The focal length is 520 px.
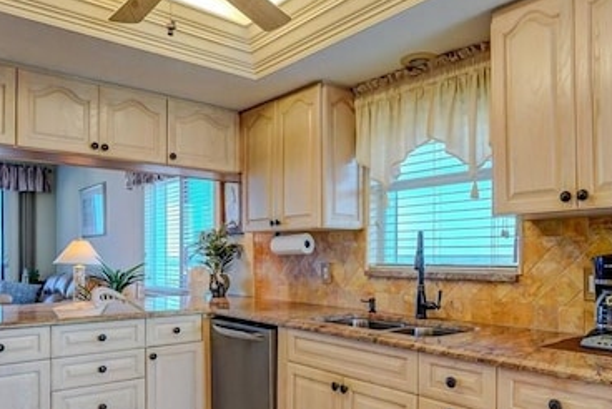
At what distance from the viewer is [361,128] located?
10.1ft

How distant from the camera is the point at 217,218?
4066 millimetres

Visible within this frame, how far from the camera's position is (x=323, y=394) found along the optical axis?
7.43ft

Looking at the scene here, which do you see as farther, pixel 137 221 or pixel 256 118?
pixel 137 221

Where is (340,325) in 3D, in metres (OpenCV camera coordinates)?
(0.16, 0.56, 2.38)

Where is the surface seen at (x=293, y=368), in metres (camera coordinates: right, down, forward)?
(-0.06, 0.79, 2.44)

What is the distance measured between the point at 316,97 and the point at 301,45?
0.47m

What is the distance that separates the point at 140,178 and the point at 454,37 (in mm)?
4067

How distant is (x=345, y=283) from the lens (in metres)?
3.18

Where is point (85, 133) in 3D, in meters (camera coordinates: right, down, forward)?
(-1.21, -0.38, 2.99)

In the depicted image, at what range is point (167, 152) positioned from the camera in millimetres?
3285

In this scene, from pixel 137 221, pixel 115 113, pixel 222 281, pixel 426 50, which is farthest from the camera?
pixel 137 221

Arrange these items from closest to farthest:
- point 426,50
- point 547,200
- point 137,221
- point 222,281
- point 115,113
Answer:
point 547,200, point 426,50, point 115,113, point 222,281, point 137,221

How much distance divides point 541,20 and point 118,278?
132 inches

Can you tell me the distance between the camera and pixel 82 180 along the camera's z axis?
24.6 feet

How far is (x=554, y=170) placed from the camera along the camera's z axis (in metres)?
1.90

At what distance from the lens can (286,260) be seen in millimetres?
3614

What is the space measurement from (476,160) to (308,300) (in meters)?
1.50

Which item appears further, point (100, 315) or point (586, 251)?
point (100, 315)

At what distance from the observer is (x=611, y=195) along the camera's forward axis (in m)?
1.74

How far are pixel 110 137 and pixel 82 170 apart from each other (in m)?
4.73

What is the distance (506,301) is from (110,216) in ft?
17.7

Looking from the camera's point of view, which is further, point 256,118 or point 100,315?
point 256,118
